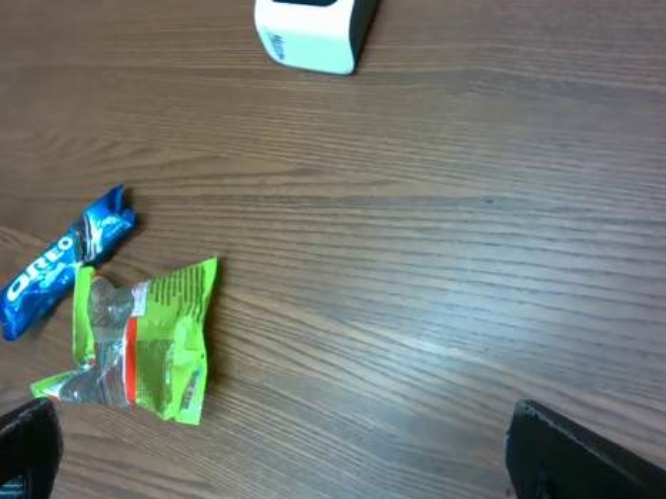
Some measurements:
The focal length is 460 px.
- In the camera image, which way does the gripper travel when it goes straight from the green packet at (x=137, y=322) over to the blue Oreo packet at (x=36, y=290): right or left? Format: JSON
- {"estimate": "left"}
- If the arm swaps the places of the blue Oreo packet at (x=36, y=290) and the green packet at (x=137, y=322), which way does the green packet at (x=137, y=322) travel in the image, right or left? Format: JSON
- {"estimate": "left"}
